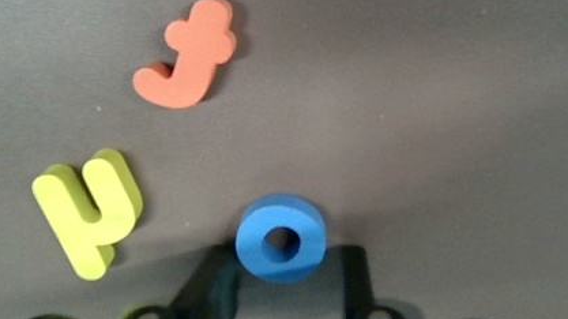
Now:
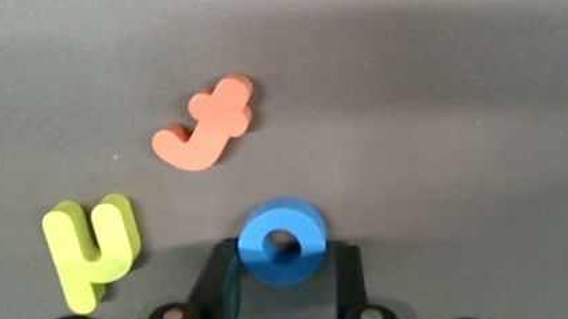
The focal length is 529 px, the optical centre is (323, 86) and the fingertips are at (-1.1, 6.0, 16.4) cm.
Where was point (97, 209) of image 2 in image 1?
[88, 166]
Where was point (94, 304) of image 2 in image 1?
[104, 269]
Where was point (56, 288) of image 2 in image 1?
[59, 256]
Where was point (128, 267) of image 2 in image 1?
[133, 225]
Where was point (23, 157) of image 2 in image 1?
[1, 124]
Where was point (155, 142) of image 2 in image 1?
[137, 82]
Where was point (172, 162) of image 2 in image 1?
[158, 102]
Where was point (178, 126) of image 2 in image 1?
[159, 63]
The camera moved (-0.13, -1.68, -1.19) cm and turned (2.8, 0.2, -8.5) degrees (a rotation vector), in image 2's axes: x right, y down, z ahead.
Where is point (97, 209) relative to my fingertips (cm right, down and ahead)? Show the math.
Same point in image 1: (88, 166)
Lens distortion: small
Without the rotation = (88, 166) rotated by (-2.8, -0.2, 8.5) degrees = (73, 156)
Disparity in y = 156 - 209 = -53 px
Pixels from centre = 156 - 86 = 70 px
Depth = (focal length * move down - pixels from centre * move ahead) / disparity = (529 * (-1.68) - 70 * (-1.19)) / (-53) = (-888.72 - (-83.3)) / (-53) = -805.42 / (-53) = 15.2 cm
Right of the camera = (x - centre x) * depth / focal length = (97 - 323) * 15.2 / 529 = -6.5 cm
Down from the camera = (y - centre y) * depth / focal length = (209 - 86) * 15.2 / 529 = 3.5 cm
Offset = (right, down, depth) - fingertips = (-6.5, 3.5, 15.2) - (-1.1, 6.0, 16.4) = (-5.4, -2.5, -1.2) cm
Is that point where the fingertips would close? no
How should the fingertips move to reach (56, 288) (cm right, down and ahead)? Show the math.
Same point in image 1: (59, 256)
Lens distortion: small
Without the rotation = (59, 256) rotated by (-2.8, -0.2, 8.5) degrees = (28, 243)
Disparity in y = 243 - 288 = -45 px
Pixels from centre = 243 - 86 = 157 px
Depth = (focal length * move down - pixels from centre * move ahead) / disparity = (529 * (-1.68) - 157 * (-1.19)) / (-45) = (-888.72 - (-186.83)) / (-45) = -701.89 / (-45) = 15.6 cm
Right of the camera = (x - centre x) * depth / focal length = (56 - 323) * 15.6 / 529 = -7.9 cm
Down from the camera = (y - centre y) * depth / focal length = (288 - 86) * 15.6 / 529 = 6.0 cm
Offset = (right, down, depth) - fingertips = (-7.9, 6.0, 15.6) - (-1.1, 6.0, 16.4) = (-6.8, 0.0, -0.8) cm
Is that point where the fingertips would close? no
